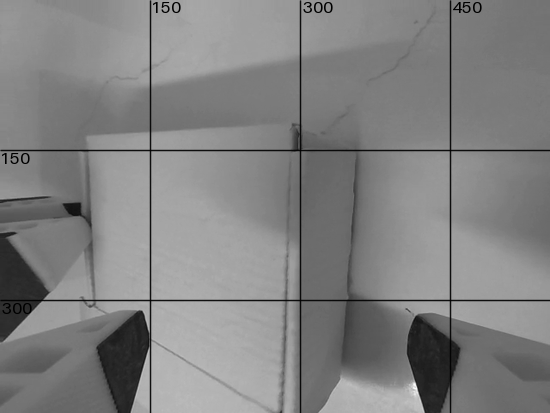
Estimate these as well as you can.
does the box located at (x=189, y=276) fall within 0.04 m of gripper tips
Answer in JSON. {"answer": false}
